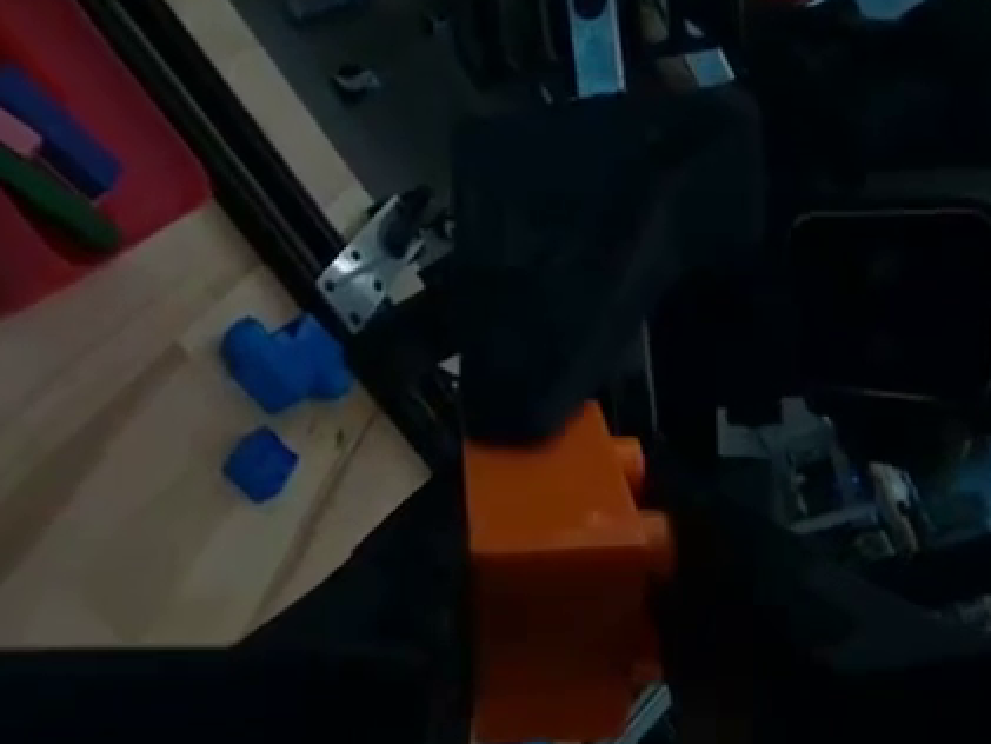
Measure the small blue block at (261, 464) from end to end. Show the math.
Physical size ≈ 3.6 cm
Edge pixels: (238, 487), (283, 443)
Size in pixels = √((283 − 238)² + (487 − 443)²) = 63 px
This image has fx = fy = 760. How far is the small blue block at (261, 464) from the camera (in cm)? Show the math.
Depth = focal length × physical size ÷ size in pixels = 760 × 3.6 ÷ 63 = 43.4 cm
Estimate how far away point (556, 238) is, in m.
0.132
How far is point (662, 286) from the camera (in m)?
0.131
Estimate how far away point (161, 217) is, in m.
0.423
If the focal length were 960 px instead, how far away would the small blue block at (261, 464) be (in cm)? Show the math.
Depth = focal length × physical size ÷ size in pixels = 960 × 3.6 ÷ 63 = 54.9 cm
